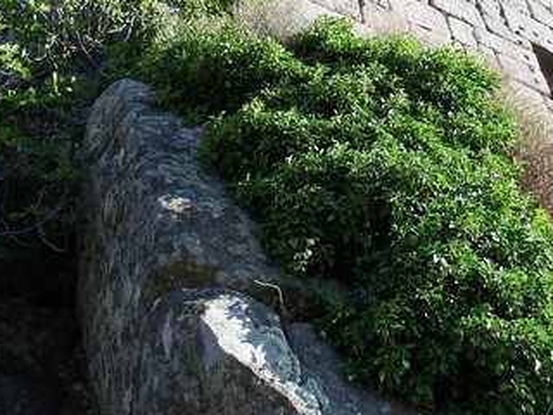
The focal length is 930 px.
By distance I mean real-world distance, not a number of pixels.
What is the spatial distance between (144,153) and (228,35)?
3.38ft

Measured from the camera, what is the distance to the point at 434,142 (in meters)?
4.11

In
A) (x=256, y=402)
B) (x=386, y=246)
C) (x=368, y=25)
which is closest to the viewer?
(x=256, y=402)

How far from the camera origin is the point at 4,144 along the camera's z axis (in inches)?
168

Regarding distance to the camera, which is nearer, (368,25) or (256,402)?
(256,402)

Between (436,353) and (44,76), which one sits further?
(44,76)

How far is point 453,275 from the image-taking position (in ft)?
10.8

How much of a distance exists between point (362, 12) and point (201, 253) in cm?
375

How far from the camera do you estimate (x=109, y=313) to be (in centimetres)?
364

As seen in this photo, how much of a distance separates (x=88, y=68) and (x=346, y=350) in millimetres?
2576

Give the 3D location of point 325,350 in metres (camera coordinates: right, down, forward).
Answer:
(0.17, 0.48, 3.13)

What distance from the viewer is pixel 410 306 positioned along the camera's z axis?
3.17m

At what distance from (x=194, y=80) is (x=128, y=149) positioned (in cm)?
56

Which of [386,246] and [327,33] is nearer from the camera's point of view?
[386,246]

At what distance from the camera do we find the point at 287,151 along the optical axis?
12.6ft

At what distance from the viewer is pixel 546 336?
123 inches

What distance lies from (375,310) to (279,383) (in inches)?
19.0

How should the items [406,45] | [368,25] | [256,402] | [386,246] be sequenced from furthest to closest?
[368,25], [406,45], [386,246], [256,402]

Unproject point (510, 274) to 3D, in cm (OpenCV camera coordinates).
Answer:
(85, 24, 332)

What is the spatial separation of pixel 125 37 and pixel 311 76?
4.21 feet

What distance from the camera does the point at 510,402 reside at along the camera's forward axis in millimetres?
2973

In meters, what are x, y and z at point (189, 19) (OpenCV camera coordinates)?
(-0.48, -1.04, 5.16)

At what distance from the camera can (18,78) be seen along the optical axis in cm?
445
